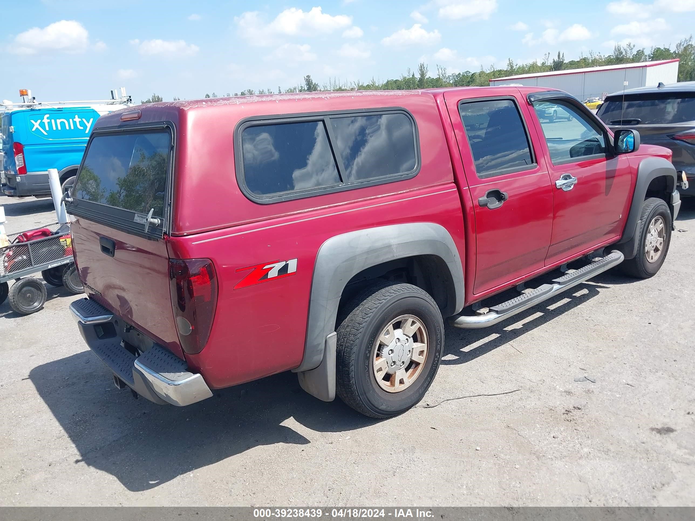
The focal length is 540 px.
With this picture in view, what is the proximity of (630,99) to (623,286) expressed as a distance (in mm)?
3810

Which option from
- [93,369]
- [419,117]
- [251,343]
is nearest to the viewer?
[251,343]

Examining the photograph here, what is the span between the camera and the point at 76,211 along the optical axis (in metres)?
3.72

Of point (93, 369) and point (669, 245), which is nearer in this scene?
point (93, 369)

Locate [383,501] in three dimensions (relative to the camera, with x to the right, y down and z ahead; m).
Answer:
(0.19, 1.24, 2.79)

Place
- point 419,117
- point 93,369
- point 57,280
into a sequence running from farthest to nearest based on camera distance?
point 57,280 > point 93,369 > point 419,117

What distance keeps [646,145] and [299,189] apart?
4.29 m

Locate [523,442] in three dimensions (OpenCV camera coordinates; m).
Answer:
(1.05, 1.08, 3.22)

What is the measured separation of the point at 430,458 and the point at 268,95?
2339mm

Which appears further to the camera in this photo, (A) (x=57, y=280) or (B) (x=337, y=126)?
(A) (x=57, y=280)

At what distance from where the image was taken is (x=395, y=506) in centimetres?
276

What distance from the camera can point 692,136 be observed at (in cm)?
746

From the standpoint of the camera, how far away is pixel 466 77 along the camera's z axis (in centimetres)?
4516

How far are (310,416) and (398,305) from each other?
1.00 m

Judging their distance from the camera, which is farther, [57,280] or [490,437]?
[57,280]

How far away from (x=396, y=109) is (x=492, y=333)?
227 centimetres

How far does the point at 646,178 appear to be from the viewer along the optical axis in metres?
5.27

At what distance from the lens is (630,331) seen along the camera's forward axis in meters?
4.64

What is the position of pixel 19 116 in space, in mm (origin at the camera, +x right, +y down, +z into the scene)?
(-6868, -3023, 11352)

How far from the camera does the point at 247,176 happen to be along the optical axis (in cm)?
281

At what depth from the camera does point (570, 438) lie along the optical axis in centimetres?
323

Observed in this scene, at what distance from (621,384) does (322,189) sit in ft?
8.31

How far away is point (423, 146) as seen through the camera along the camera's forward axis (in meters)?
3.56
